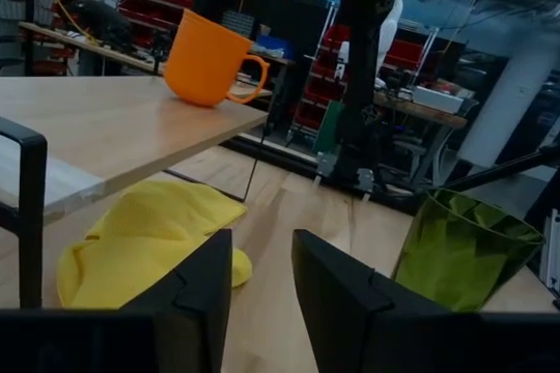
> With the picture turned half a revolution, where would the orange mug lie relative to the gripper, left or right?
right
> To bring the green tumbler to the middle of the view, should the image content be dragged right or left?
left
> If the camera faces along -z, as in OpenGL, which would have the larger z coordinate, the green tumbler or the orange mug?
the green tumbler
> Scanning this photo from top to bottom, which of the green tumbler or the orange mug do you reach last?
the green tumbler
> If a radar at the camera scanned the scene, which of the green tumbler or the orange mug would give the shorter echo delay?
the green tumbler
> If the robot shifts sideways to the camera's left, does it go toward or away from the green tumbler?
away from
